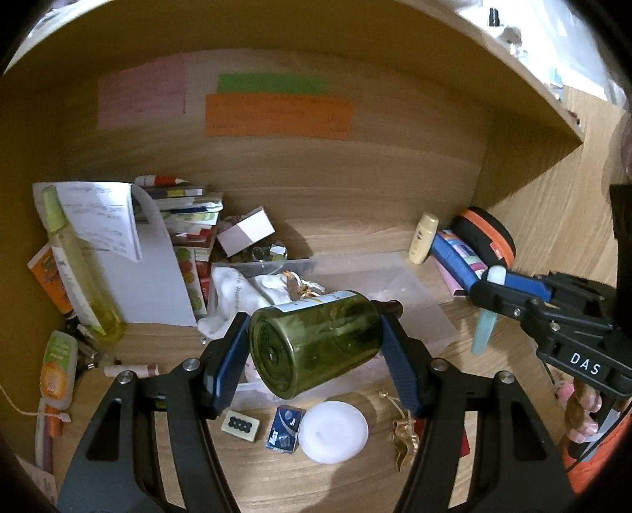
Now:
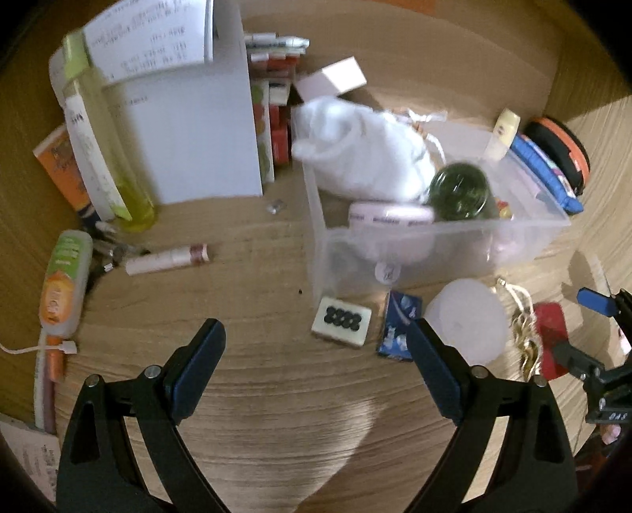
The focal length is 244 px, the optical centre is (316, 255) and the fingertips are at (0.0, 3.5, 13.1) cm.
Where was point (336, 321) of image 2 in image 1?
[235, 425]
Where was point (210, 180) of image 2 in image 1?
[159, 313]
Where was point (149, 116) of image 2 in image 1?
[110, 261]
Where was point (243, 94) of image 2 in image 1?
[171, 263]
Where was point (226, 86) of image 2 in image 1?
[158, 255]
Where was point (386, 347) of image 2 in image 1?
[271, 443]
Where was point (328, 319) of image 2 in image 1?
[231, 424]
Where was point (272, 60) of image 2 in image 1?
[190, 235]
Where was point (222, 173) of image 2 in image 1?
[166, 310]
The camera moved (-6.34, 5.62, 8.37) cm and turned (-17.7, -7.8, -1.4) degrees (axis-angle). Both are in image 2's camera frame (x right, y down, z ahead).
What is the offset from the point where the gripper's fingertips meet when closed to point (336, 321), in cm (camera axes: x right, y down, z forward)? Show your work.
Same point in image 1: (235, 425)
Lens distortion: too large to triangulate
Depth: about 14.4 cm
Right of the camera = (x - centre x) * depth / focal length = (336 - 316) * 14.4 / 244 = 1.2 cm
Down from the camera = (y - centre y) * depth / focal length = (321 - 255) * 14.4 / 244 = 3.9 cm
Offset = (right, down, depth) - fingertips = (1.2, 3.9, 14.4) - (0.0, 3.5, 13.1) = (1.2, 0.4, 1.3) cm
Between the fingers? maybe
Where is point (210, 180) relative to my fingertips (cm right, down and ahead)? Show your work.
Same point in image 1: (159, 313)
Lens distortion: too large to triangulate
Depth: about 21.4 cm
Right of the camera: about -10.3 cm
Down from the camera: about -7.4 cm
Offset = (right, down, depth) - fingertips = (-10.3, -7.4, 21.4) - (0.0, 3.5, 13.1) = (-10.3, -10.9, 8.3) cm
Between the fingers? no
